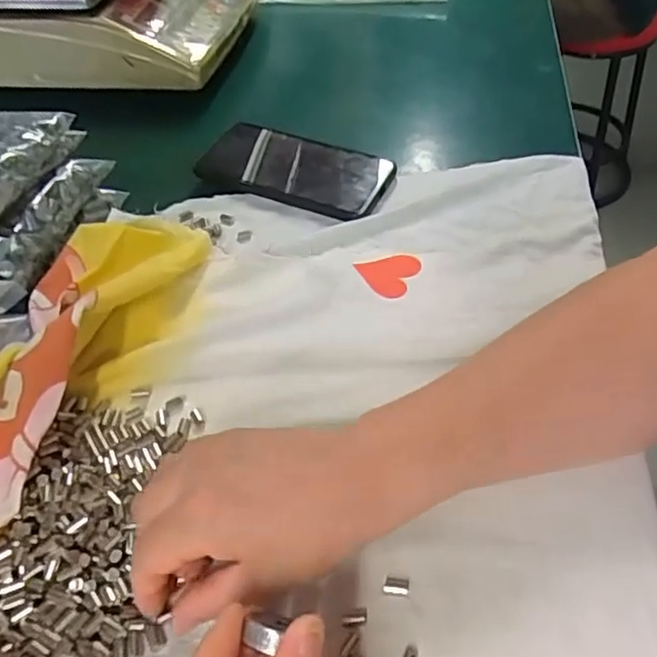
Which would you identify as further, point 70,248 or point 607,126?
point 607,126

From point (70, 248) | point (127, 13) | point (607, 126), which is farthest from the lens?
point (607, 126)

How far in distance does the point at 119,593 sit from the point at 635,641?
0.764 feet

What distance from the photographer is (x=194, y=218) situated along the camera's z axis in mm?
514

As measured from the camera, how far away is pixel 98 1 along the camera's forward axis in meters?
0.587

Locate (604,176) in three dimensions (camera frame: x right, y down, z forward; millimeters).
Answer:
(744, -410, 1615)

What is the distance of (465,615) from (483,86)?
0.521 m

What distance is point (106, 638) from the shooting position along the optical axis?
29.9cm

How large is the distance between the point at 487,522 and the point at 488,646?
5.6 cm

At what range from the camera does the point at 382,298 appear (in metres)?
0.430

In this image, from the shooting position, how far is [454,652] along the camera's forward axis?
0.282 meters

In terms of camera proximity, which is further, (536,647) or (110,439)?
(110,439)

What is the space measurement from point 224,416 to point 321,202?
0.650 feet

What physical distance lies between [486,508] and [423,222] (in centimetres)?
23.1

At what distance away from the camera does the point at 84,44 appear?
23.49 inches

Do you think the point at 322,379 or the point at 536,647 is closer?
the point at 536,647

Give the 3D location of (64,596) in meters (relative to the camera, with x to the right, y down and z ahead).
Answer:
(-0.122, 0.123, 0.307)

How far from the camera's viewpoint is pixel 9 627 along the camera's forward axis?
30.0 cm

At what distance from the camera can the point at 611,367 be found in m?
0.310

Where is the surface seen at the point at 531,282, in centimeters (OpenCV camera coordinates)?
(13.8, -3.2, 41.6)

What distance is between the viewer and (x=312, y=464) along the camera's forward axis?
27.9 centimetres

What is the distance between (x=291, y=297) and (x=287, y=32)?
0.535 m

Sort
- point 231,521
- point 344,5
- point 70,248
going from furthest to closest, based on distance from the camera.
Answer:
point 344,5
point 70,248
point 231,521
